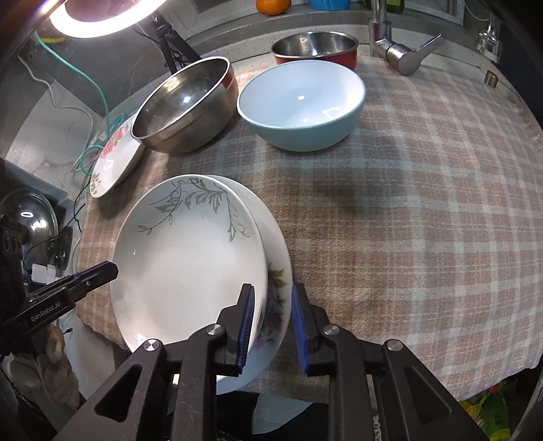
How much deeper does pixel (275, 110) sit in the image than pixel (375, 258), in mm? 27 millimeters
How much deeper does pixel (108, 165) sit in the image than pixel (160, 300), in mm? 122 millimeters
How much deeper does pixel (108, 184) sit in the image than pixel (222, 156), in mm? 60 millimeters
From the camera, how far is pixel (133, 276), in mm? 187 millimeters
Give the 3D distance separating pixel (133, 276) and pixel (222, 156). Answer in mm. 165 millimeters
